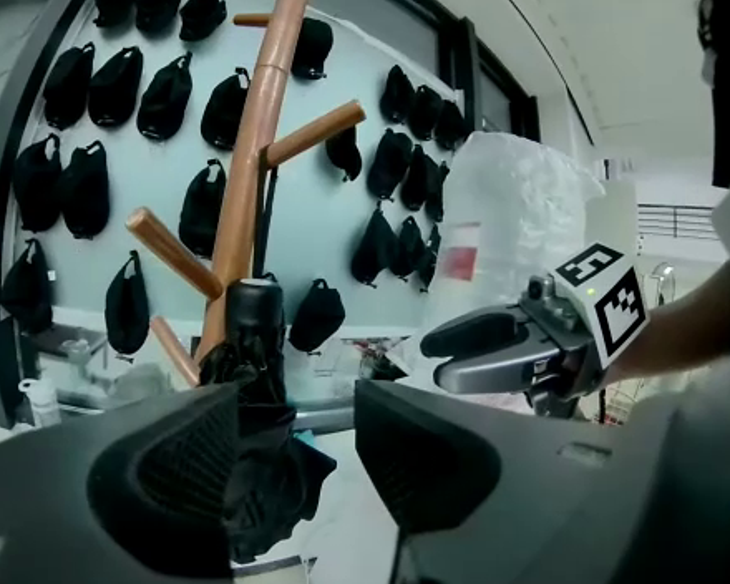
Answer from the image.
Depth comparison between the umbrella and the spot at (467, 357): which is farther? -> the spot at (467, 357)
